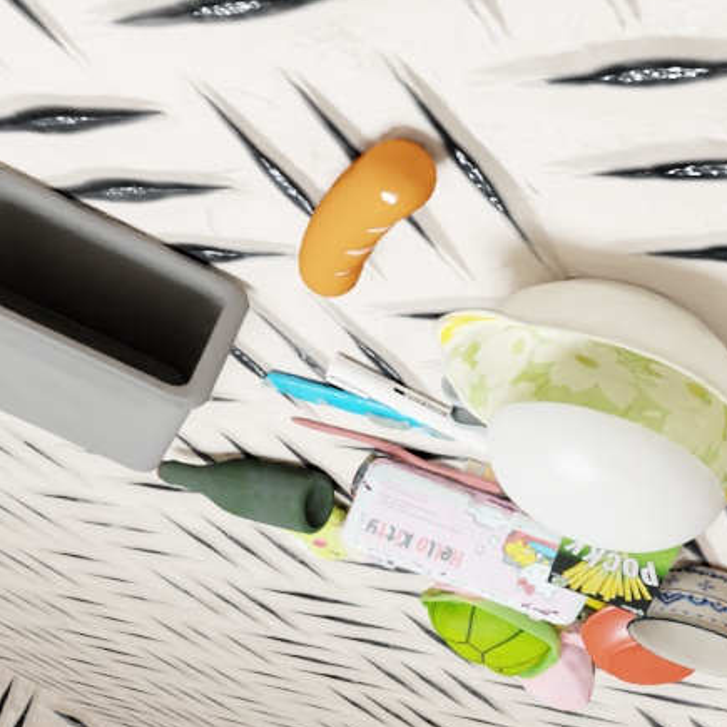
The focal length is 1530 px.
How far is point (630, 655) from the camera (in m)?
1.289
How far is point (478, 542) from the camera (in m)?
1.179
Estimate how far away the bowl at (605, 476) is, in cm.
90.9
